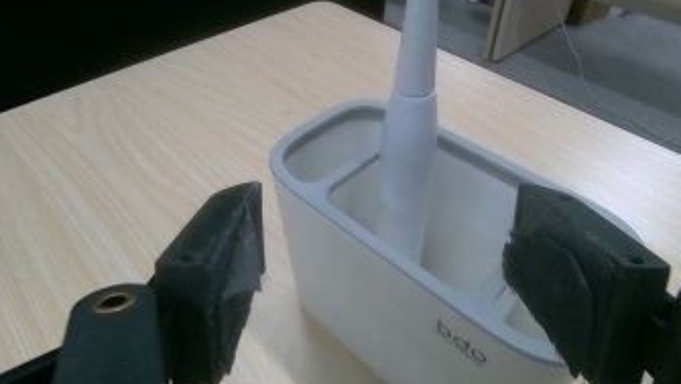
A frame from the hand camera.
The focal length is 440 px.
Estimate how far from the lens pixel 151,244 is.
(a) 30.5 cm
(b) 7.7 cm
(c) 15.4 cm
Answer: a
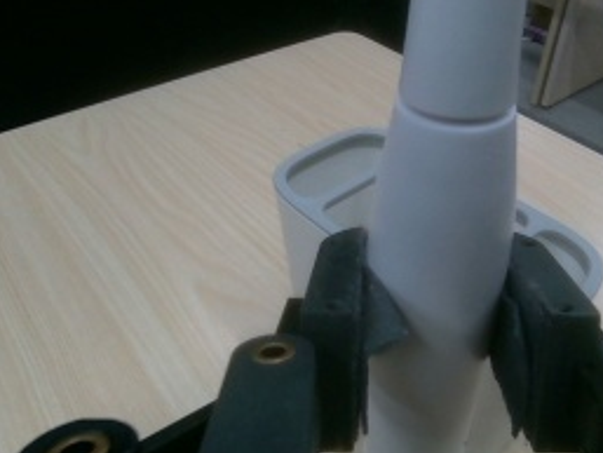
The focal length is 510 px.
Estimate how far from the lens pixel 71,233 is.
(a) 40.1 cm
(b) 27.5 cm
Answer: a
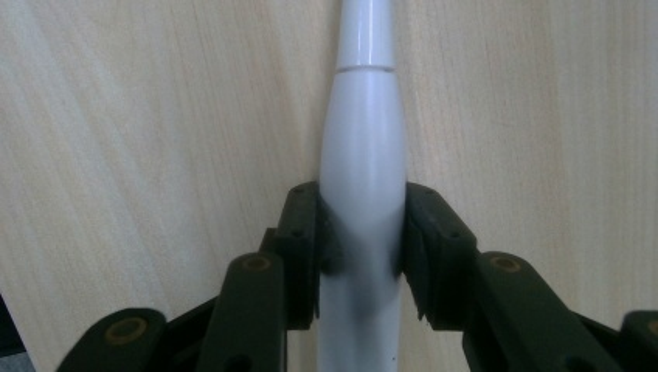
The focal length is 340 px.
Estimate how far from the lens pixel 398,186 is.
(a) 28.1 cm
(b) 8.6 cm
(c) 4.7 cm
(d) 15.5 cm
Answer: b
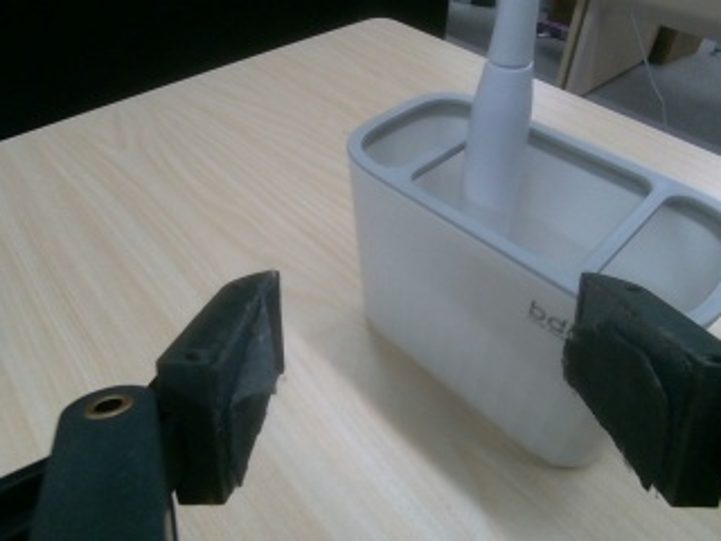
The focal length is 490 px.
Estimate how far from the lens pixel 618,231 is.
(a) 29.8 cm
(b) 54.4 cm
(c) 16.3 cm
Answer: c
